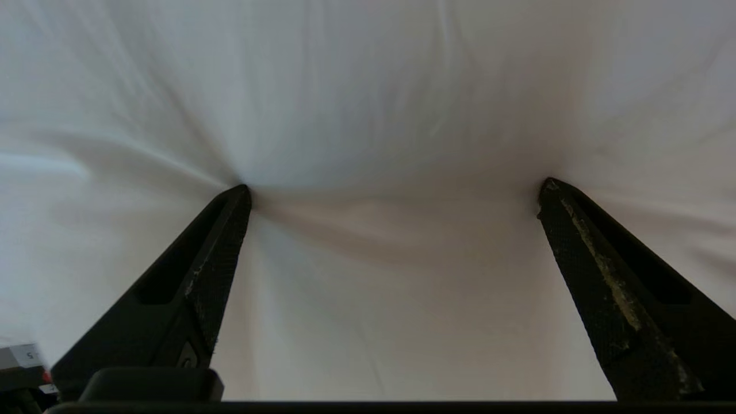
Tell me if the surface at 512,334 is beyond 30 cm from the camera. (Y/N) N
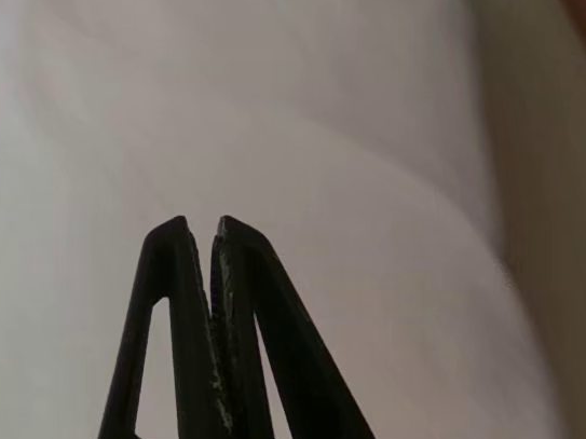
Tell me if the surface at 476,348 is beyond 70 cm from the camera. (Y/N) N
